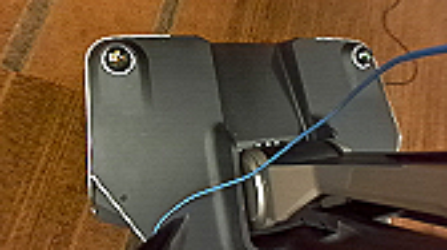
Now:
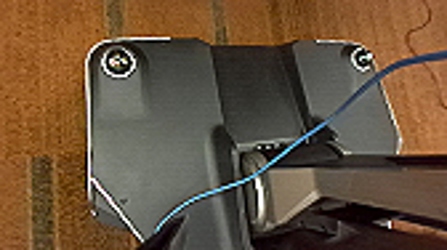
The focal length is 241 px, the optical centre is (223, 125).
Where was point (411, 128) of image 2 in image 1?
hidden
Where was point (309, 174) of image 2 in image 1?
on the gripper
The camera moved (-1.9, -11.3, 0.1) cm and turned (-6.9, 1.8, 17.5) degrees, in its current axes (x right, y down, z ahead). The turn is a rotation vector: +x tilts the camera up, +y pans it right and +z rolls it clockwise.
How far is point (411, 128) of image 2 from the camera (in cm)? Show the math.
In image 1: hidden, so can't triangulate
Estimated depth ≈ 101.2 cm
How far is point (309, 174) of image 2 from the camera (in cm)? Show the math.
In image 1: it moves with the camera, so can't triangulate
Estimated depth ≈ 27.1 cm
